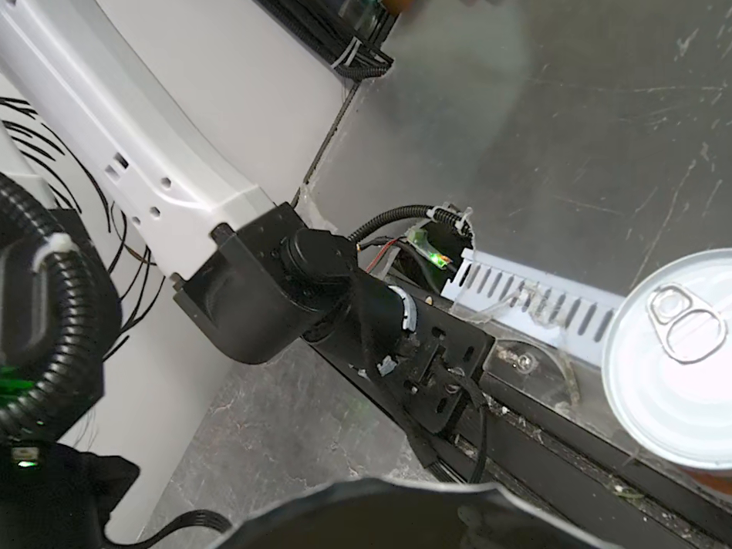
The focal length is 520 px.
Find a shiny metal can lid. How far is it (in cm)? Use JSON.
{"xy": [729, 344], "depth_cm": 17.9}
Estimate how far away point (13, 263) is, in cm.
16.8
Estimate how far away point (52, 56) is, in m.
0.262
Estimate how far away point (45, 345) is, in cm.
15.7
